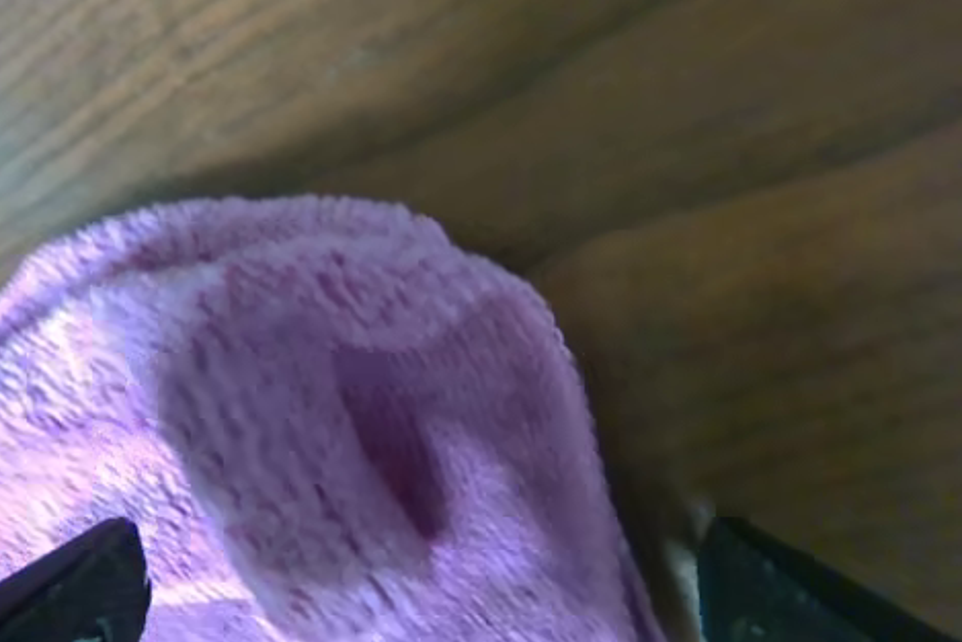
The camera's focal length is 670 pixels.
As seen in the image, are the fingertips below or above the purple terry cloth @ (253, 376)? below
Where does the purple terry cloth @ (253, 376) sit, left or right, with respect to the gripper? left
